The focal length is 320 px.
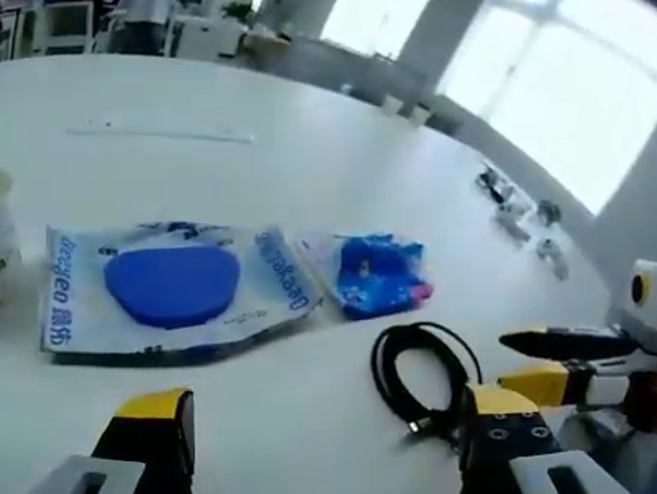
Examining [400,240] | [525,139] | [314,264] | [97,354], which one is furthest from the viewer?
[525,139]

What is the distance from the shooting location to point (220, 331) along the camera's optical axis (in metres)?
0.205

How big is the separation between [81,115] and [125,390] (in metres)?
0.445

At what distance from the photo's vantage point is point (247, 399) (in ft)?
0.609

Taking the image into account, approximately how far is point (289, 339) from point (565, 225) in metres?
2.257

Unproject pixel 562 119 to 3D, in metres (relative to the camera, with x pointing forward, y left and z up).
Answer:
(1.677, -1.697, 0.928)

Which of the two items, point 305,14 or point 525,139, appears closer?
point 525,139

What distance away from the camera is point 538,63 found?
172.7 centimetres

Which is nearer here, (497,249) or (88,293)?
(88,293)

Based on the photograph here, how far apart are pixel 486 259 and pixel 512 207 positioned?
0.360 m

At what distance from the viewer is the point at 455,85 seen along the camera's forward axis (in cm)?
236.7

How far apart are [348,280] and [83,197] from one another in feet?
0.928

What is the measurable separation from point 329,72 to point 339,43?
2048mm

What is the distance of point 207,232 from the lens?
271 millimetres

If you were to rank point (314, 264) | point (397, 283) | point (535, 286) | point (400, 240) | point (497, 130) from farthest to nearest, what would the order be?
point (497, 130) → point (535, 286) → point (400, 240) → point (397, 283) → point (314, 264)

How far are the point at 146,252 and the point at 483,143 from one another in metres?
2.566

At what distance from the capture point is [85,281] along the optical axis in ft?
0.580

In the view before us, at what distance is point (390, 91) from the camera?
7.327 ft

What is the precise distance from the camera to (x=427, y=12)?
7.890 ft

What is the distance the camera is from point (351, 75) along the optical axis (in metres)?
2.125

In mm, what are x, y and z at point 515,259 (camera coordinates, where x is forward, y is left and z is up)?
(600, -405, -24)

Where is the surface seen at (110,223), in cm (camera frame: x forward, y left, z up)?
(23.9, 19.9, 2.3)
